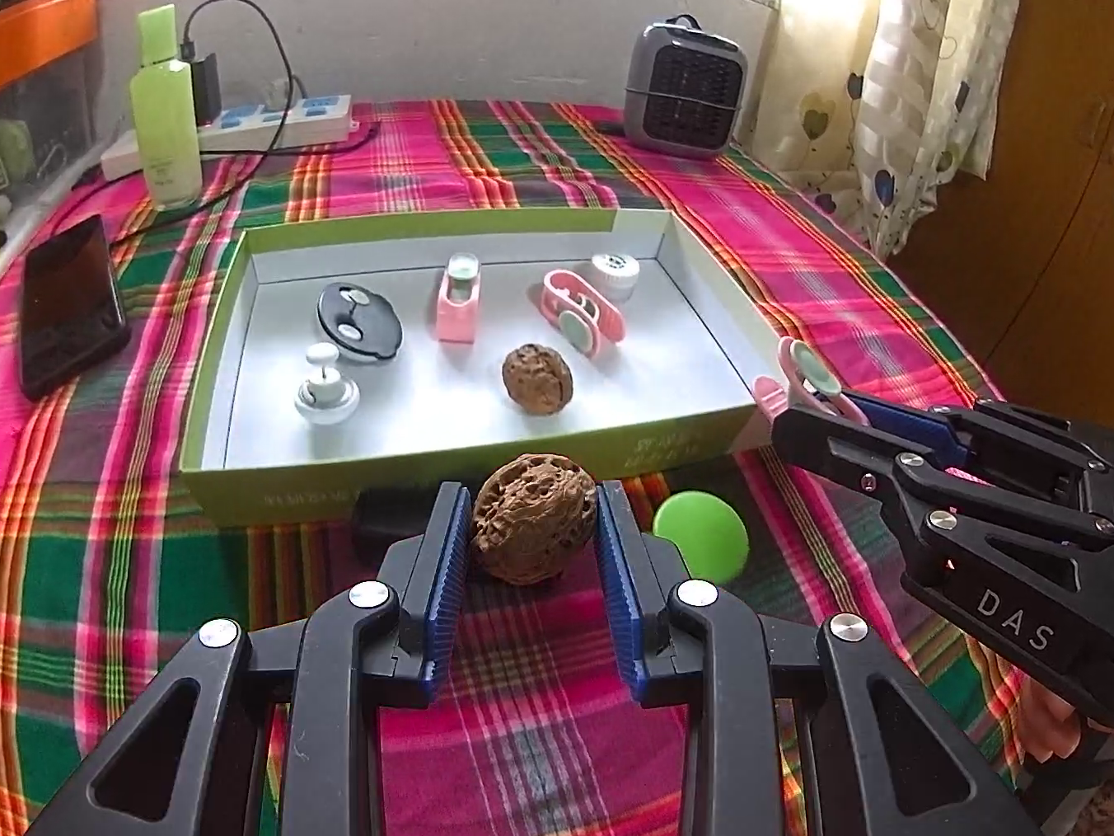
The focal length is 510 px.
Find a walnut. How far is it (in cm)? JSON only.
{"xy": [536, 508], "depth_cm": 10.7}
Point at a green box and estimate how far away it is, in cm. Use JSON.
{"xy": [664, 396], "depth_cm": 22.6}
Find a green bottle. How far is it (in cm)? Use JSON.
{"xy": [161, 87], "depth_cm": 23.9}
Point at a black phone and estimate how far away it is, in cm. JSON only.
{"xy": [92, 333], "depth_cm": 19.3}
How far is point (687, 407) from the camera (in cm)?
22.2
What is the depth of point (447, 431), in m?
0.197
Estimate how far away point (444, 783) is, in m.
0.108
